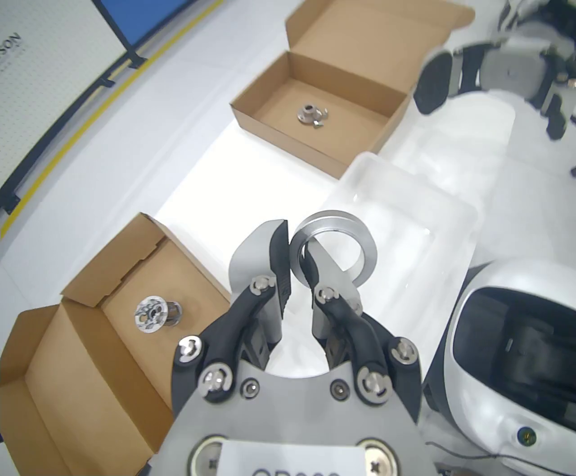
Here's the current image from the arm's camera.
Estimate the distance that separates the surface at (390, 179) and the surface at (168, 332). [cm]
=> 46.8
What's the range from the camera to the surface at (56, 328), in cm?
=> 35.4
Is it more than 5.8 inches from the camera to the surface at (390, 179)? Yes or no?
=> yes
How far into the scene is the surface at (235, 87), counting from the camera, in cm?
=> 119.1
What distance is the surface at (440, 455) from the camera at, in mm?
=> 715
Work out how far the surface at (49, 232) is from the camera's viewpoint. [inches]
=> 44.1
